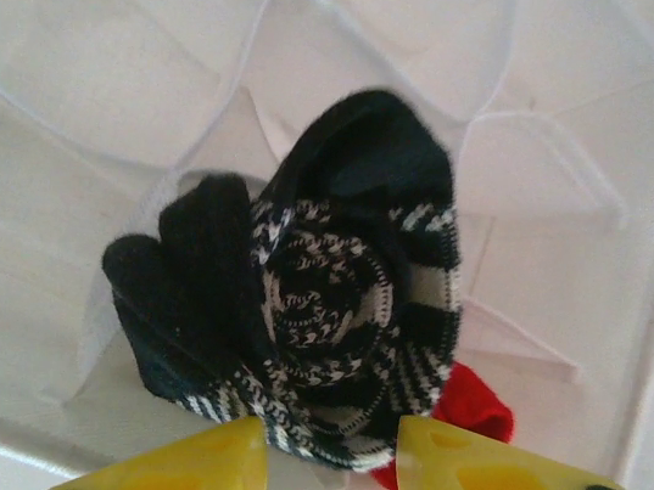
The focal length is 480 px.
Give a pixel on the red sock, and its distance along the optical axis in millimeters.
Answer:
[470, 410], 139 millimeters

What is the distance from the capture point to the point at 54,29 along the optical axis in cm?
19.5

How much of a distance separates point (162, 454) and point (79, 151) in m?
0.159

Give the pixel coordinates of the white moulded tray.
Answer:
(80, 94)

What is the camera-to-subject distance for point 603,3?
29.9cm

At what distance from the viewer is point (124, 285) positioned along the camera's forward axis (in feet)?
0.318

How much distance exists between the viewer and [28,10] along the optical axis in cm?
19.2

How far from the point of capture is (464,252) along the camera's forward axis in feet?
0.837

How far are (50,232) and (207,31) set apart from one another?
0.363 ft

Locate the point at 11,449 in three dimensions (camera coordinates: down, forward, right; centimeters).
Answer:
(8.0, 18.1, -12.3)

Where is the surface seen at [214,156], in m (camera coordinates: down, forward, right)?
(-0.039, 0.213, -0.050)

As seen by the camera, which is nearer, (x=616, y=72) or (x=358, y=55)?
(x=358, y=55)

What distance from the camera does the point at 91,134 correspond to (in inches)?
7.77

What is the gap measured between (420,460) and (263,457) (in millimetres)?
33

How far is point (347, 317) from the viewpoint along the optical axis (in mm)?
134

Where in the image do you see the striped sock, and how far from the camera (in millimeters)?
[336, 300], 134 millimeters

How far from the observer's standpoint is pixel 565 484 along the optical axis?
64 mm

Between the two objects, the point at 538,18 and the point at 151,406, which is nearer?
the point at 151,406

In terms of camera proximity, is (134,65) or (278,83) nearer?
(134,65)

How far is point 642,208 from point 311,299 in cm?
26.7
